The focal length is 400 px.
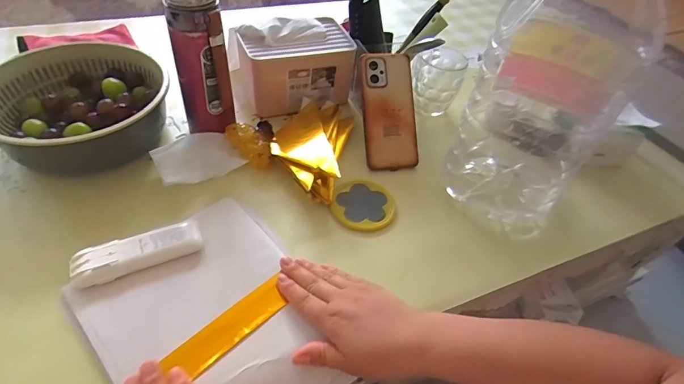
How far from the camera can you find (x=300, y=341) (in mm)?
381

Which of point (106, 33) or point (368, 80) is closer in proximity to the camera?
point (368, 80)

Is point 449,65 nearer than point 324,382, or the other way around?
point 324,382

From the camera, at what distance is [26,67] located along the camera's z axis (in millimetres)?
562

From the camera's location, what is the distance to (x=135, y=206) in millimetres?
481

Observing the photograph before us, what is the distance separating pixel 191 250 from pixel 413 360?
25.7cm

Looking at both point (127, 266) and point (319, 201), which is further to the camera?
point (319, 201)

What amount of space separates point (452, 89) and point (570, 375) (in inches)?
16.75

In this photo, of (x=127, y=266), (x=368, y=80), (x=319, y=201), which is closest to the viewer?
(x=127, y=266)

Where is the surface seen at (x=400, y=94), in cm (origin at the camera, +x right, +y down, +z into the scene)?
(8.4, -14.1, 57.1)

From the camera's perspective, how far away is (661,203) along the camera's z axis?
1.956 ft

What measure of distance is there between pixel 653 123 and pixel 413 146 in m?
0.342

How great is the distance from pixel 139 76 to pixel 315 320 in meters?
0.470

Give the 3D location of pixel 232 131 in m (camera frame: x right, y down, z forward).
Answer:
(-0.152, -0.084, 0.552)

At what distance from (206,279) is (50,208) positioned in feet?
0.734

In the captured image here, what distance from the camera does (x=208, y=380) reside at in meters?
0.353

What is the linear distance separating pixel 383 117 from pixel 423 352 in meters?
0.327

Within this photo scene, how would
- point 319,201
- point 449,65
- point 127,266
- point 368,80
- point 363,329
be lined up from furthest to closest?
point 449,65, point 368,80, point 319,201, point 127,266, point 363,329

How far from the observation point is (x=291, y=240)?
46.6 cm

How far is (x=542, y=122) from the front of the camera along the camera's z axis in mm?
558

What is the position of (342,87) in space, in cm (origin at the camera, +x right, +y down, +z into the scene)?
(0.0, -16.9, 64.2)

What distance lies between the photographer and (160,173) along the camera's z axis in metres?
0.500

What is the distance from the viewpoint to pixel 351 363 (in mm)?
354
